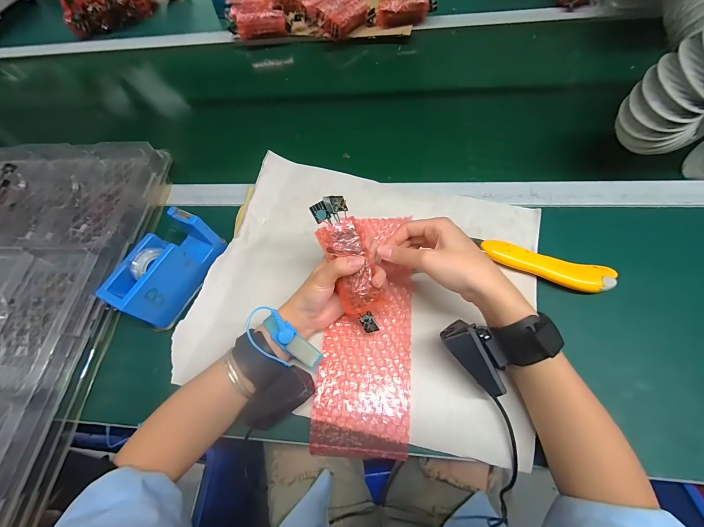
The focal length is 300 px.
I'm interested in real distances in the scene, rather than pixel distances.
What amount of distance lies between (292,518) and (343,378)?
0.308 meters

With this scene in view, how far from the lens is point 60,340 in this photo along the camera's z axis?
336 millimetres

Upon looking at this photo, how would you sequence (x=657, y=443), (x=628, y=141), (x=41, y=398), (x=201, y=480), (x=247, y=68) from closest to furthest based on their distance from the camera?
1. (x=657, y=443)
2. (x=41, y=398)
3. (x=628, y=141)
4. (x=201, y=480)
5. (x=247, y=68)

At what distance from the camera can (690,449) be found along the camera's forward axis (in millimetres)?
282

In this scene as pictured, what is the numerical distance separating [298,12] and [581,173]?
0.641m

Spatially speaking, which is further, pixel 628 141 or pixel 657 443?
pixel 628 141

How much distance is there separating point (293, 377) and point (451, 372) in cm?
16.2

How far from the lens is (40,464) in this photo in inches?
12.11

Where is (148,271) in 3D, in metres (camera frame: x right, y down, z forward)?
(-0.223, 0.009, 0.329)

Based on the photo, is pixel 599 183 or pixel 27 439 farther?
pixel 599 183

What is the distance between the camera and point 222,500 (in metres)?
0.807

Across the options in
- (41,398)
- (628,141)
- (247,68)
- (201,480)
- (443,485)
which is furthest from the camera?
(247,68)

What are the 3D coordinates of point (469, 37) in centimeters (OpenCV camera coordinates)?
(23.2, -44.9, 59.5)

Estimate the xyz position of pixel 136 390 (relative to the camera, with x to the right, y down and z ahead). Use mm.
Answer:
(-285, 169, 398)

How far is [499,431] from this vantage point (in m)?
0.285

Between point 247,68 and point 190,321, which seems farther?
point 247,68

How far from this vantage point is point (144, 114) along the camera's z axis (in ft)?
4.162

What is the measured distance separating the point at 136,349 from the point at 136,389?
2.01 inches

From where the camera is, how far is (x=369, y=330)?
31.9cm

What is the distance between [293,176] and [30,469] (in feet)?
1.422

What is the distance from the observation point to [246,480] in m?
0.851

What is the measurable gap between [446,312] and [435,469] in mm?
305

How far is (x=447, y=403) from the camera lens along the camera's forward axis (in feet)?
0.996
